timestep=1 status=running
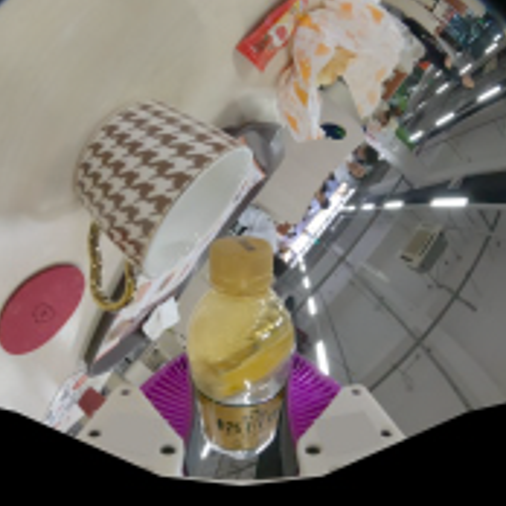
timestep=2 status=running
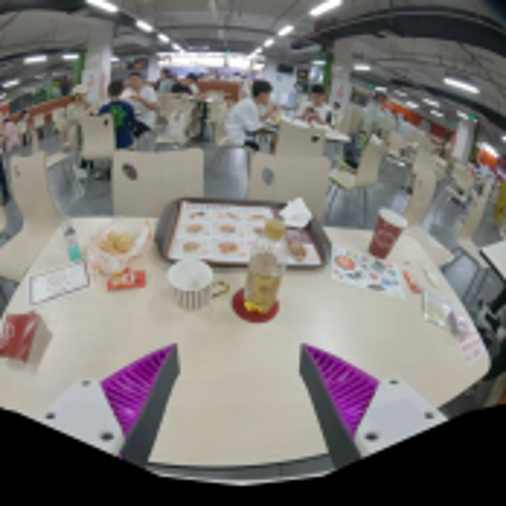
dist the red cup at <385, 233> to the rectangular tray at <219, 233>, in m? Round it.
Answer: About 0.4 m
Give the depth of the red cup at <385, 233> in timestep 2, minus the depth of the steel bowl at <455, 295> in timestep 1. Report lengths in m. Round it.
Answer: -2.3 m
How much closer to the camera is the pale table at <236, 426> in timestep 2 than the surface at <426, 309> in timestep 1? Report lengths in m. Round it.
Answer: 3.1 m
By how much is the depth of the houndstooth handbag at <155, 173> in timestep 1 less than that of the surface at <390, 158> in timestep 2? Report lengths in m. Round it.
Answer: 4.0 m
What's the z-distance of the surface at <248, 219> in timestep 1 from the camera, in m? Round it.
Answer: About 2.4 m
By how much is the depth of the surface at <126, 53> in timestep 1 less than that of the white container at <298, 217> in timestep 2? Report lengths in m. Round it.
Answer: 0.7 m
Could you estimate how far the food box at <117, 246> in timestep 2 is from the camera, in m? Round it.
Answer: About 0.5 m
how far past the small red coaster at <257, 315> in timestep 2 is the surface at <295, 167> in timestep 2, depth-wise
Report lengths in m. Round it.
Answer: About 0.5 m
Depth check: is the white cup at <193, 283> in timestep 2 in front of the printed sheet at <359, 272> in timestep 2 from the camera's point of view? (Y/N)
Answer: Y
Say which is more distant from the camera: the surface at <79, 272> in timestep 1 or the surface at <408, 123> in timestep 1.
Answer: The surface at <408, 123> in timestep 1
